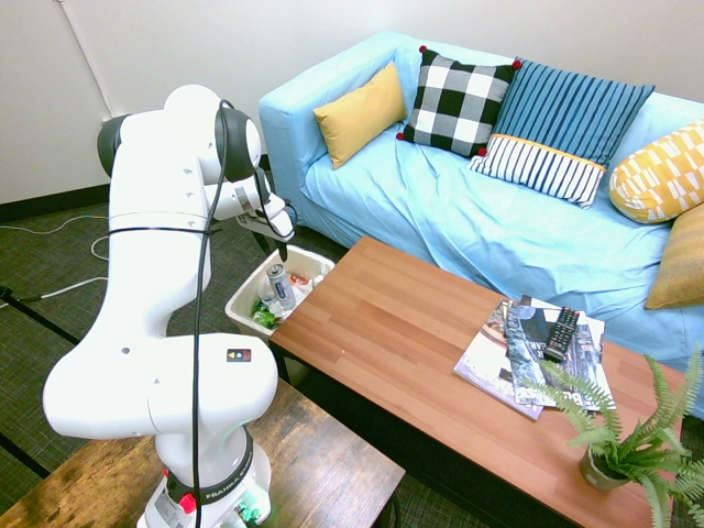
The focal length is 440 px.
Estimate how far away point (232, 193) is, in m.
0.973
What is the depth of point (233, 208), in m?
0.986
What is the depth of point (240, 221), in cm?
122.6
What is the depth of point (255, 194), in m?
0.985
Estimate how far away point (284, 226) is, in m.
1.118
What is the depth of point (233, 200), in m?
0.977
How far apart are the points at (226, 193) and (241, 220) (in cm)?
25.1
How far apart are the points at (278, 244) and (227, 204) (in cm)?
24.3
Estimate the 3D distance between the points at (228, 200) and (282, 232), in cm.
18.4
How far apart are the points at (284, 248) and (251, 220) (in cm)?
11.7
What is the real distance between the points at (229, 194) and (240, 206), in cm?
3.6
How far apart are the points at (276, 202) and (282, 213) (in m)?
0.031
